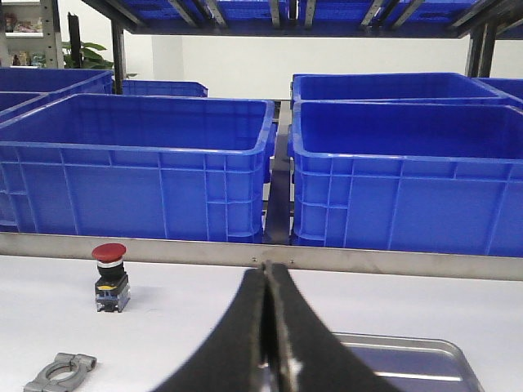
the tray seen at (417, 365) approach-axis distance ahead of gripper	0.219 m
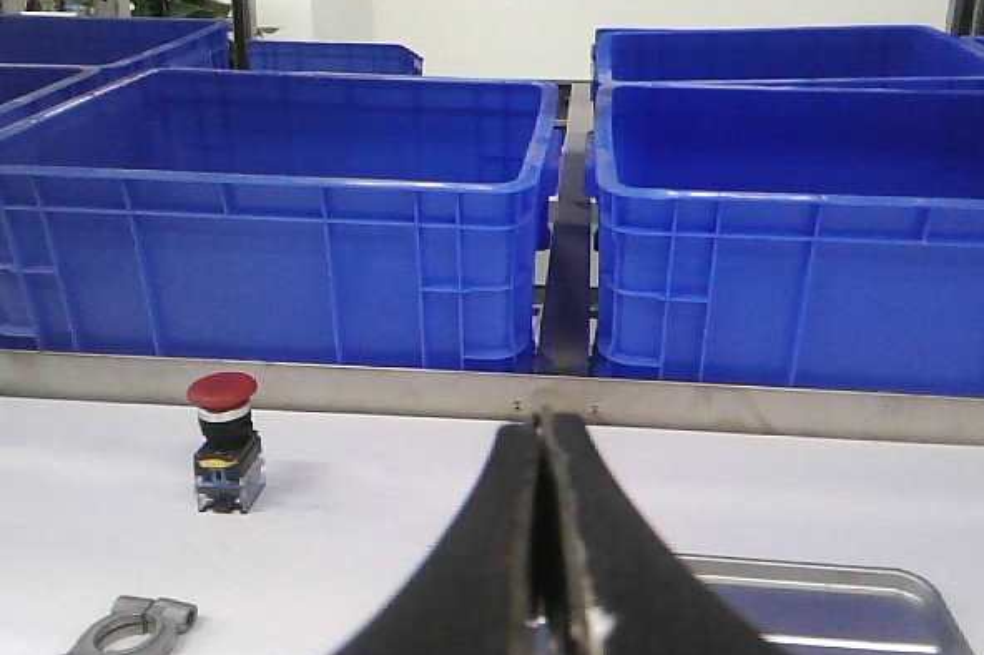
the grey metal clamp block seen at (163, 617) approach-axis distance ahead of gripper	0.206 m
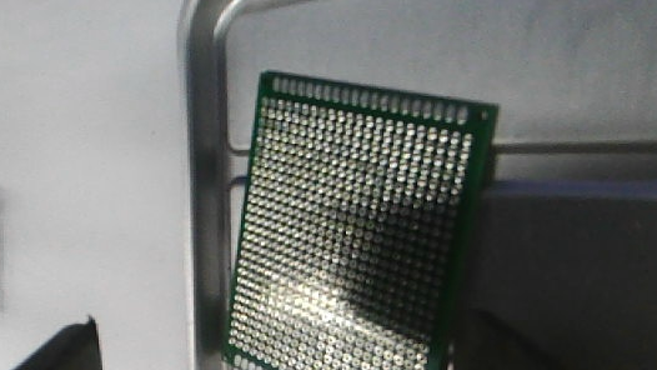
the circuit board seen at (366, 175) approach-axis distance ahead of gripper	0.035 m
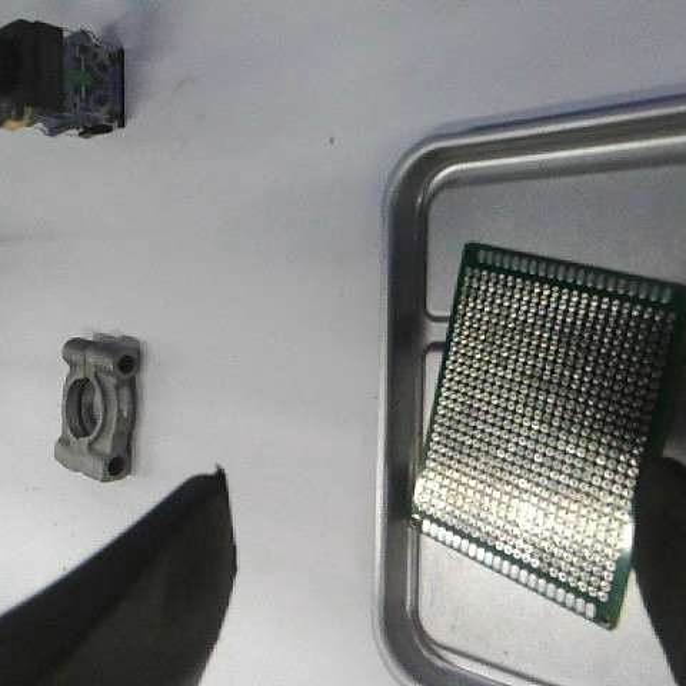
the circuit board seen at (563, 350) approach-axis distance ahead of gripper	0.058 m
